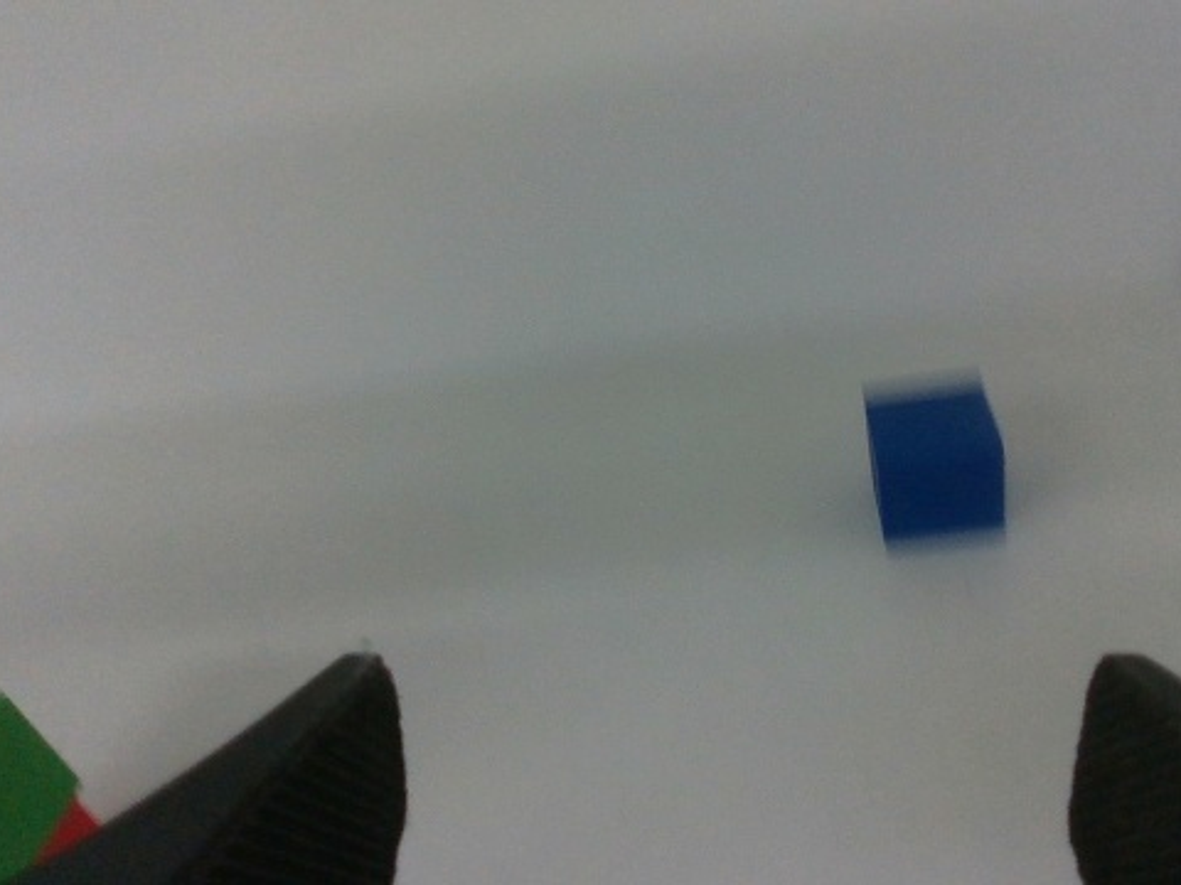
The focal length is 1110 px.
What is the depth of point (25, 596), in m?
0.547
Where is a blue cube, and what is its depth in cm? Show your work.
Pixel: (938, 478)
Opposite edges: (929, 390), (945, 531)
Size in pixels = √((945 - 929)² + (531 - 390)²) = 142 px
Physical size ≈ 5.9 cm
Depth = focal length × physical size / size in pixels = 1110 × 5.9 / 142 = 46.1 cm
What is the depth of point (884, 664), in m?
0.413
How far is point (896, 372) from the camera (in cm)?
56.3
